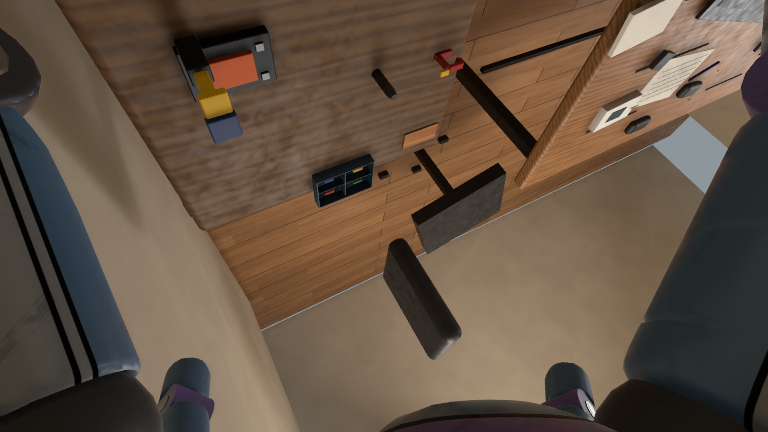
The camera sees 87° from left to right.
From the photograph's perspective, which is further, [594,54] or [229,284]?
[229,284]

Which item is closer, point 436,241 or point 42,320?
point 42,320

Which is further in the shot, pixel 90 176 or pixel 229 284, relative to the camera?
pixel 229 284

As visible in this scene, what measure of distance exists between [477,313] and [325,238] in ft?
6.11

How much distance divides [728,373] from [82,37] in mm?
598

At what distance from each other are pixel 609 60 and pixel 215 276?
5.192 ft

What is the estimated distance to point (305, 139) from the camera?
2.519ft

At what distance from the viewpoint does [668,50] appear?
1233 millimetres

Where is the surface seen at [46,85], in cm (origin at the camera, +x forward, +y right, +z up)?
(62.4, -51.8, 20.0)

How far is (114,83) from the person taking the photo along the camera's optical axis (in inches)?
20.15

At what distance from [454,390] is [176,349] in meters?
3.24

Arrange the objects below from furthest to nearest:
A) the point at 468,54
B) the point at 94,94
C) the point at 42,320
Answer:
1. the point at 468,54
2. the point at 94,94
3. the point at 42,320

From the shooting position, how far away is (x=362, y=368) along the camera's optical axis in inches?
139.94

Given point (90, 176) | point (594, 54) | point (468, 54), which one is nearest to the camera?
point (90, 176)

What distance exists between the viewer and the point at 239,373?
1.25 meters

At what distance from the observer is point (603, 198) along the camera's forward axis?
4733 mm

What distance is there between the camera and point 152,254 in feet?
2.71

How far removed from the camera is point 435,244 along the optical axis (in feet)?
7.56

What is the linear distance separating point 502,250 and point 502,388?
1365 mm

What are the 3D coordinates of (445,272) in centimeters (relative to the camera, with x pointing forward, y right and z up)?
(408.8, 61.8, -56.8)

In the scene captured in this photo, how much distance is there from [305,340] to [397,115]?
10.406ft

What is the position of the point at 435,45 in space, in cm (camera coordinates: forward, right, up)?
(73.8, 9.3, 30.9)

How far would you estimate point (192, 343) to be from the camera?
84.0 centimetres
